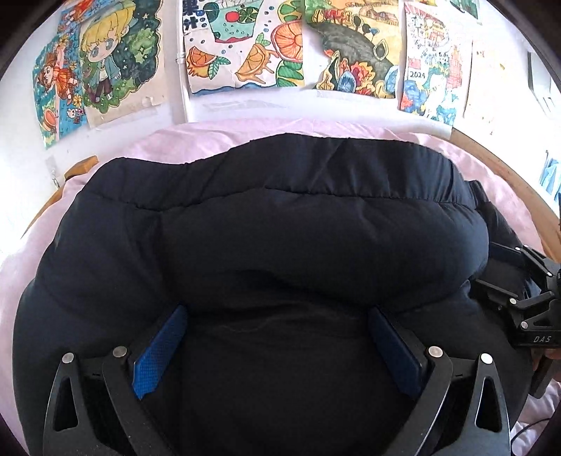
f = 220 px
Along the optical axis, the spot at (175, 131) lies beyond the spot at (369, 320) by 0.228m.
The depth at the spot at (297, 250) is 0.097m.
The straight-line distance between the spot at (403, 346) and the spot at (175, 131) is 0.426m.
